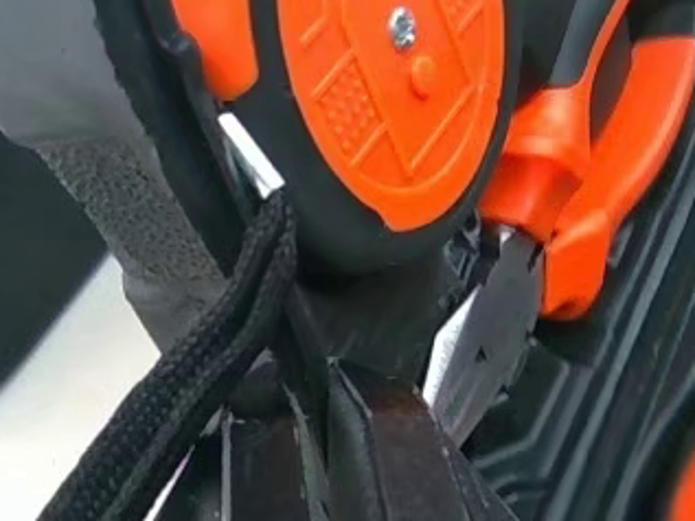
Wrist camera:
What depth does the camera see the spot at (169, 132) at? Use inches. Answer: approx. 3.0 inches
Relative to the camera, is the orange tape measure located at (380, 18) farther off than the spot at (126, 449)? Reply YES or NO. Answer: YES
